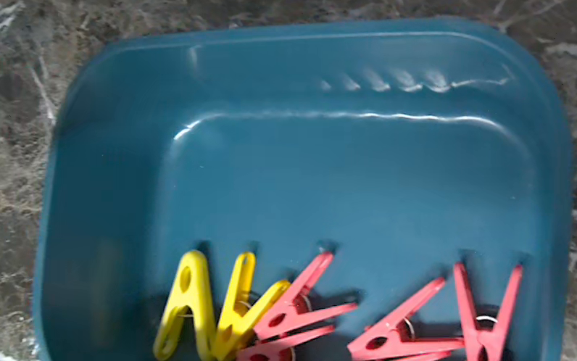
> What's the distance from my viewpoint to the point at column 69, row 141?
26.9 cm
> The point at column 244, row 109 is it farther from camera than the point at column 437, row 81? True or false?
True
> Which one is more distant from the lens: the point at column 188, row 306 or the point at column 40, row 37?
The point at column 40, row 37
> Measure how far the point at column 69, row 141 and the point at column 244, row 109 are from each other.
8.8 cm
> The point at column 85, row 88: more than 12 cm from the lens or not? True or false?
True
